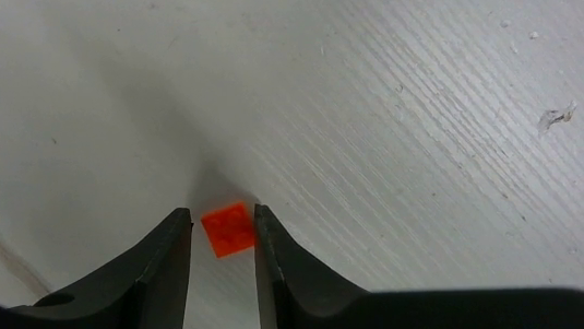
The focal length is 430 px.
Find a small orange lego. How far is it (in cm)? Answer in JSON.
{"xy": [228, 225], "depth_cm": 15.4}
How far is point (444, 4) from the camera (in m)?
0.14
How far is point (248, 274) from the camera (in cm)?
15.7
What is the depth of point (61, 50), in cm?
15.0
